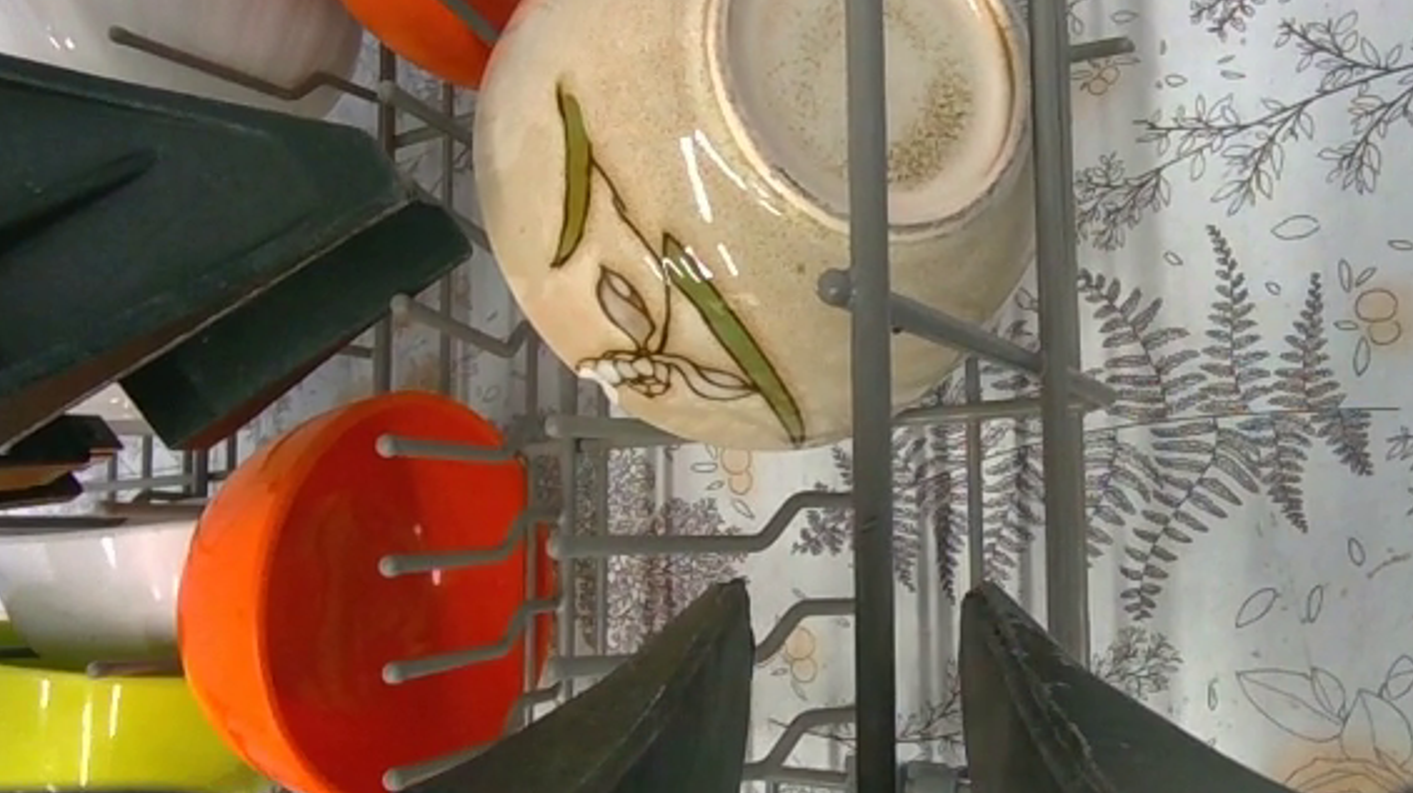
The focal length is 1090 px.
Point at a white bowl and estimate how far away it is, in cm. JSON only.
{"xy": [86, 579], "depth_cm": 29.1}
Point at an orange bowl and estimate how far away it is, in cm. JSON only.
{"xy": [298, 621], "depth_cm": 24.7}
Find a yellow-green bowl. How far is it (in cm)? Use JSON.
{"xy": [18, 724], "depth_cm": 28.2}
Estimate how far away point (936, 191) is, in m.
0.182
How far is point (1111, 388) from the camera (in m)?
0.273
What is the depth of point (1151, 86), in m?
0.279
